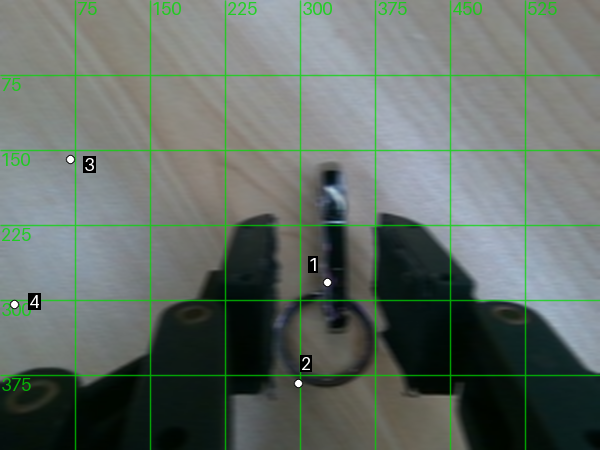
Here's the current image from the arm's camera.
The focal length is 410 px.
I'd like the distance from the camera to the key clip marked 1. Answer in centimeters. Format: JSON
{"value_cm": 11.9}
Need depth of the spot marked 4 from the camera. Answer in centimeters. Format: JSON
{"value_cm": 13.0}
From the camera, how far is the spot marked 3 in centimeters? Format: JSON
{"value_cm": 13.1}
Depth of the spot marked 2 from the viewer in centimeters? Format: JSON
{"value_cm": 12.7}
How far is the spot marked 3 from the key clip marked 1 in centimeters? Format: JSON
{"value_cm": 9.2}
